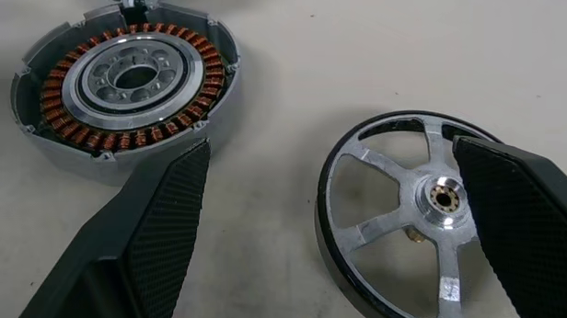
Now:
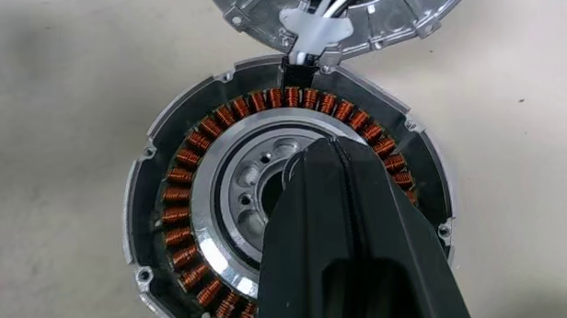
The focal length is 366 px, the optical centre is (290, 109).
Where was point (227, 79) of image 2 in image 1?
[81, 25]
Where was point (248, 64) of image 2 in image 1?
[94, 14]
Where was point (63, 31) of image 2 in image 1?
out of view
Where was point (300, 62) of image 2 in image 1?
[131, 5]
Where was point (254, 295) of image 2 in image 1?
[111, 127]
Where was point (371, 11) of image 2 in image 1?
out of view
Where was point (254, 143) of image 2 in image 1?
[104, 54]
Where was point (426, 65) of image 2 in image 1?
[241, 9]
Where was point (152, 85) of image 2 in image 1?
hidden
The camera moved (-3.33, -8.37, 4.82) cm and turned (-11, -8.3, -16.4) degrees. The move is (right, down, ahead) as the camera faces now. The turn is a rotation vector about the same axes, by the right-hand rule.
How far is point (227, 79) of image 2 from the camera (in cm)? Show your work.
Match in image 1: (81, 25)
Lens distortion: small
Corrected for the turn = (81, 25) rotated by (11, 8.3, 16.4) degrees = (174, -95)
Shift in y = -95 - 79 = -174 px
Pixels from centre = -95 - 109 = -204 px
Depth = (focal length · move down - pixels from centre · move ahead) / shift = (366 · (-8.37) - (-204) · 4.82) / (-174) = (-3063.42 - (-983.28)) / (-174) = -2080.14 / (-174) = 12.0 cm
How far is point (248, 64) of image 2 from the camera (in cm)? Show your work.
Match in image 1: (94, 14)
Lens distortion: small
Corrected for the turn = (94, 14) rotated by (11, 8.3, 16.4) degrees = (189, -104)
Shift in y = -104 - 64 = -168 px
Pixels from centre = -104 - 109 = -213 px
Depth = (focal length · move down - pixels from centre · move ahead) / shift = (366 · (-8.37) - (-213) · 4.82) / (-168) = (-3063.42 - (-1026.66)) / (-168) = -2036.76 / (-168) = 12.1 cm
